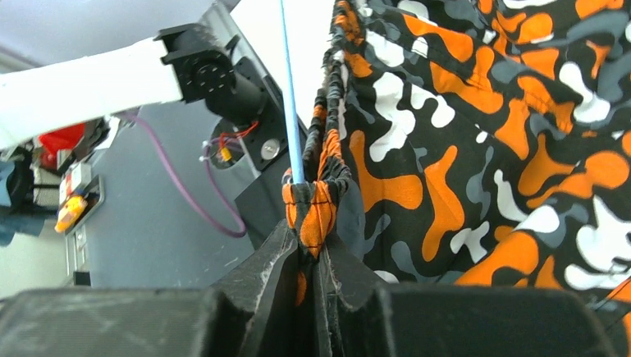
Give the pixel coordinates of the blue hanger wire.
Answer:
[288, 86]

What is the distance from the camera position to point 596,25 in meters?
0.305

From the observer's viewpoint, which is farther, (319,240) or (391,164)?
(391,164)

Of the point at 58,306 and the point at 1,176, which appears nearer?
the point at 58,306

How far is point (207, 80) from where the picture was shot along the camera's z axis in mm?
409

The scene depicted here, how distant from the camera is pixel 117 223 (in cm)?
65.2

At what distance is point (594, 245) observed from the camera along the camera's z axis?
9.66 inches

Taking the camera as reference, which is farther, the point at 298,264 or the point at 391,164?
the point at 391,164

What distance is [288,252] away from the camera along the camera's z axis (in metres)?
0.102

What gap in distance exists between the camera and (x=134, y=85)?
38.6cm

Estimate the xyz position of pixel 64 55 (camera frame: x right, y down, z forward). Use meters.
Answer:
(-0.448, -0.220, 0.622)

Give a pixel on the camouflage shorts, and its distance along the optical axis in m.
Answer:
(500,136), 0.294 m

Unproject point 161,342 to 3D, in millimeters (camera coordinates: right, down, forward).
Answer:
(-13, 14, 30)

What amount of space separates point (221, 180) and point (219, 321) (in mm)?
496

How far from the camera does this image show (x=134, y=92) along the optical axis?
390 mm

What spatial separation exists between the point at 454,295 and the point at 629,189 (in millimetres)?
303

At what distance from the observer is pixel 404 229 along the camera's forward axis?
26.1 cm

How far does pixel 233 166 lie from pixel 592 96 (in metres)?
0.415

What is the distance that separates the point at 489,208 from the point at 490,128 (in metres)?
0.067
